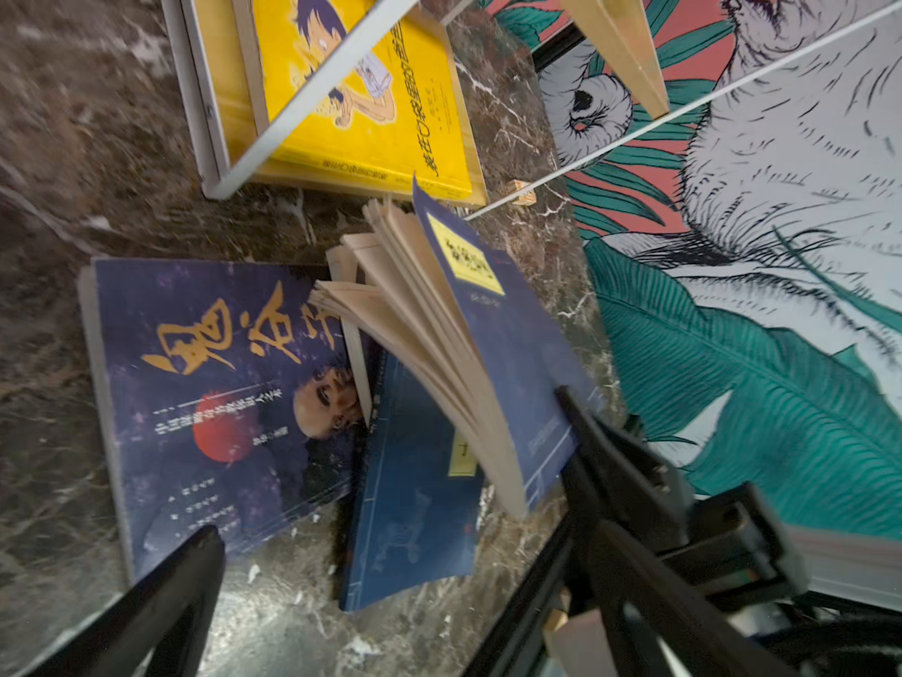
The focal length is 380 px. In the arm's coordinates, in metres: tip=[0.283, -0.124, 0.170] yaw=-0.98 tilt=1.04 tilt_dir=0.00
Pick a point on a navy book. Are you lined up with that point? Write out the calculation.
Navy book: at (221, 377)
Where the gripper would land if it went straight down: (202, 508)
Error right in the picture ≈ -0.002 m
Error up in the picture ≈ 0.062 m
Picture right, in the arm's axes = (cos(yaw), sin(yaw)) = (cos(-0.98), sin(-0.98)) = (0.557, -0.830)
Picture up, in the arm's axes = (-sin(yaw), cos(yaw)) = (0.830, 0.557)
Move = error right * picture right + error up * picture up = -0.002 * (0.557, -0.830) + 0.062 * (0.830, 0.557) = (0.050, 0.036) m
Target = tip + move = (0.283, -0.124) + (0.050, 0.036) = (0.333, -0.088) m
Length of the move = sqrt(0.050^2 + 0.036^2) = 0.062 m
Lined up (within 0.02 m)? 0.062 >= 0.02, so no
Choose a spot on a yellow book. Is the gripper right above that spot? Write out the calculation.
Yellow book: at (383, 130)
Where the gripper would land if it went straight down: (202, 508)
Error right in the picture ≈ 0.077 m
Error up in the picture ≈ 0.247 m
Picture right, in the arm's axes = (cos(yaw), sin(yaw)) = (cos(-0.98), sin(-0.98)) = (0.557, -0.830)
Picture up, in the arm's axes = (-sin(yaw), cos(yaw)) = (0.830, 0.557)
Move = error right * picture right + error up * picture up = 0.077 * (0.557, -0.830) + 0.247 * (0.830, 0.557) = (0.248, 0.074) m
Target = tip + move = (0.283, -0.124) + (0.248, 0.074) = (0.531, -0.050) m
Length of the move = sqrt(0.248^2 + 0.074^2) = 0.259 m
Lined up (within 0.02 m)? 0.259 >= 0.02, so no
